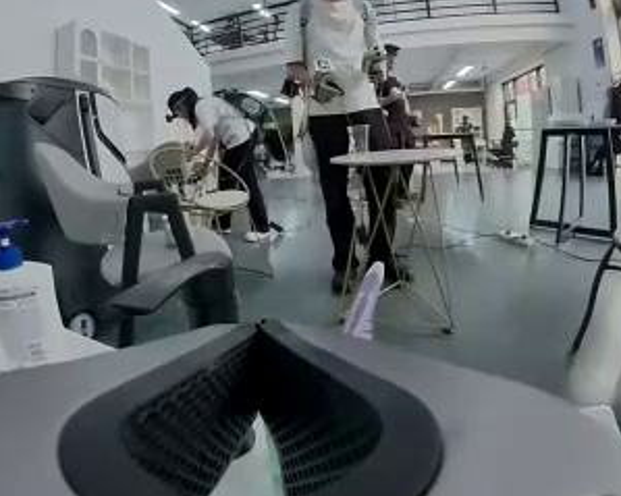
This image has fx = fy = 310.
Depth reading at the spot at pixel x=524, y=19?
3.86m.
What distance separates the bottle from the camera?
0.27m.
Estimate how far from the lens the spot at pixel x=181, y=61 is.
3.37m.
